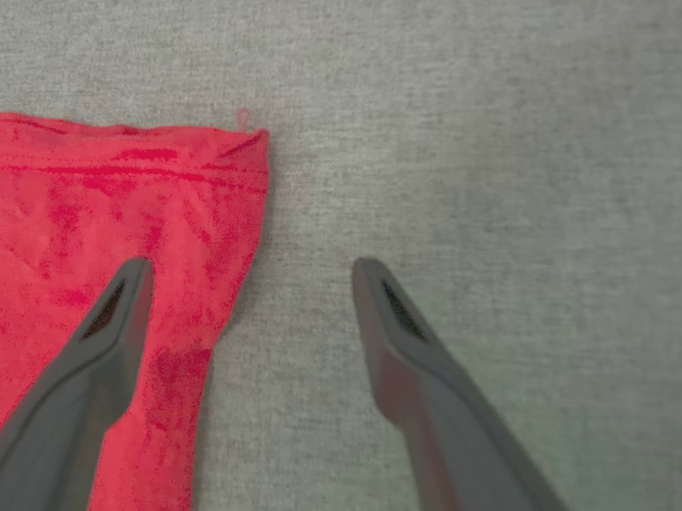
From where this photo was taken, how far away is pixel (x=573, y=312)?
157 millimetres
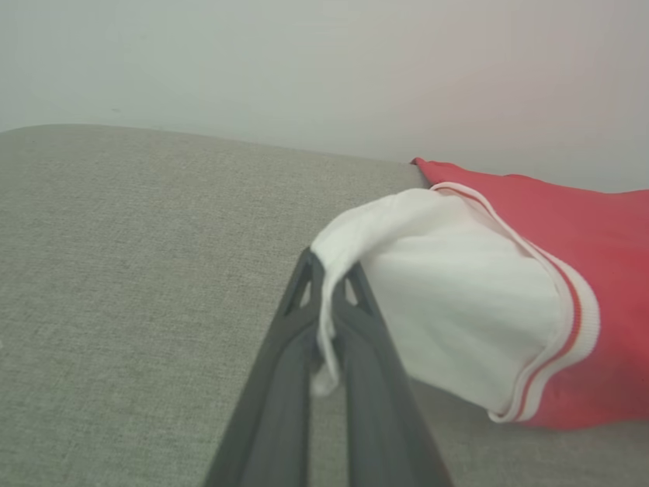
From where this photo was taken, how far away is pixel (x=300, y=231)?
273 millimetres
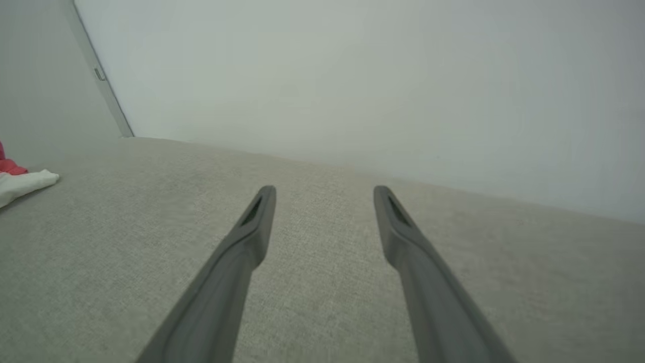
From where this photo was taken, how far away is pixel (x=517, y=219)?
247 millimetres
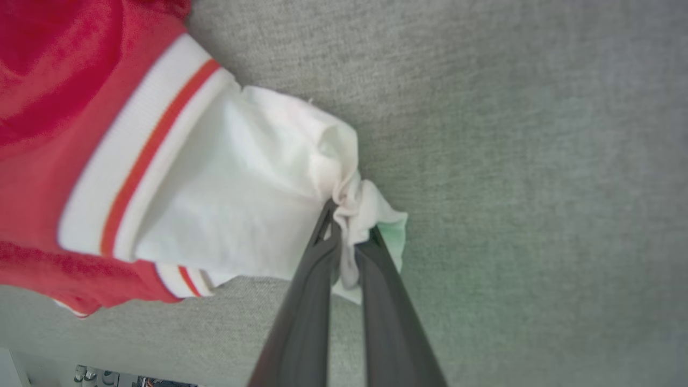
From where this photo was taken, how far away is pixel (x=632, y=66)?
69 millimetres
